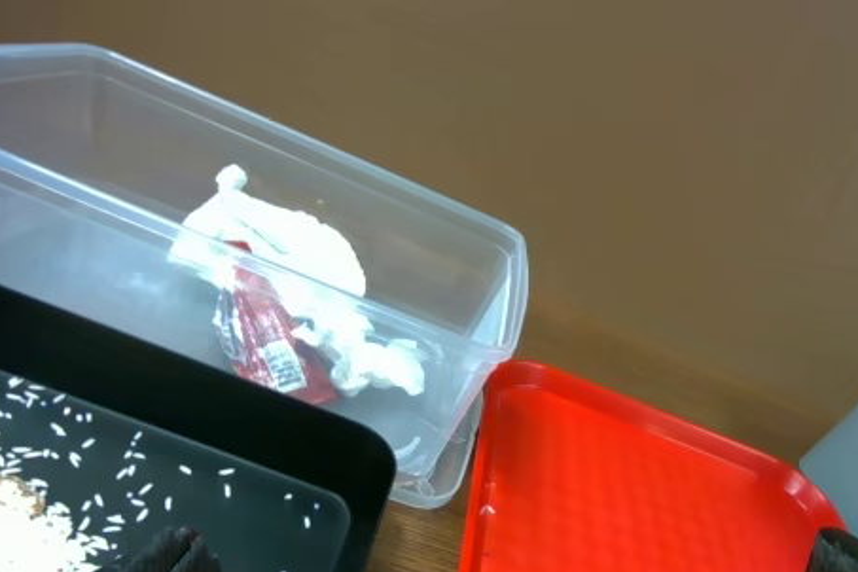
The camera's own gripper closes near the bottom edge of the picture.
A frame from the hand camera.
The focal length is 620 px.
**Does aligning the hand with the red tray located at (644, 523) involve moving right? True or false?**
true

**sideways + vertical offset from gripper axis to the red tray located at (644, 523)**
right: 85 millimetres, down: 206 millimetres

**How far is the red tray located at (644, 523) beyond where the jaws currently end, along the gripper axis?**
233 millimetres

